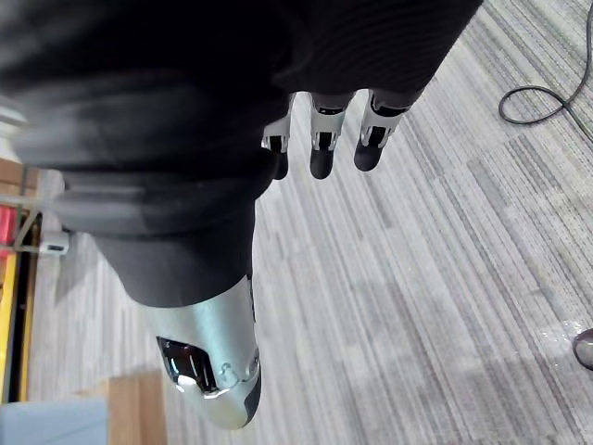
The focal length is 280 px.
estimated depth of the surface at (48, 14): 3.4 centimeters
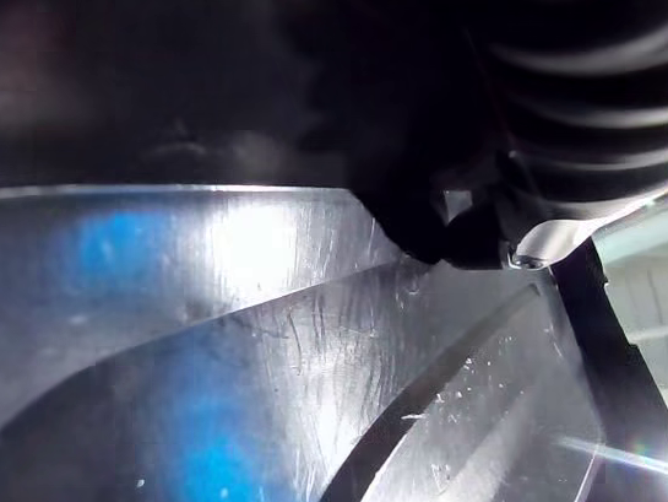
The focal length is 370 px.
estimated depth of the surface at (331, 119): 13.9 centimeters
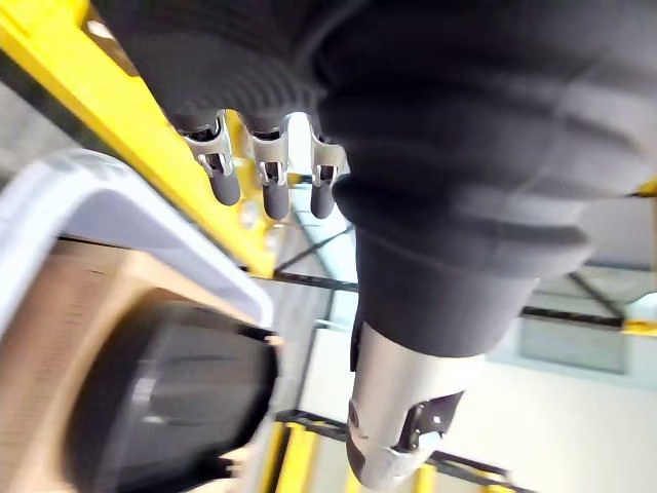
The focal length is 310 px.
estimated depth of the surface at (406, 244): 6.2 centimeters
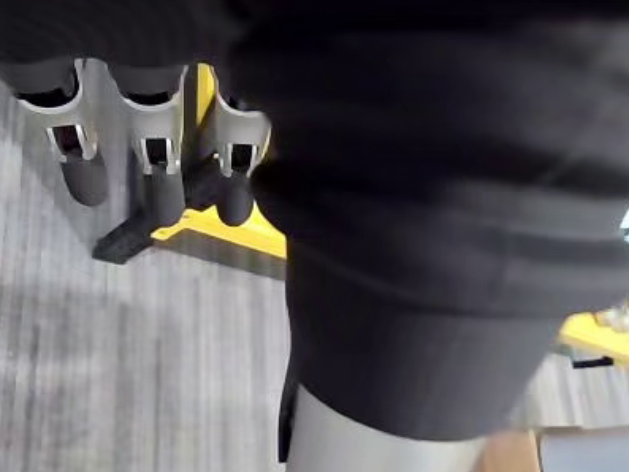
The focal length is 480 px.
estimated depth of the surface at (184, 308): 71.1 centimeters
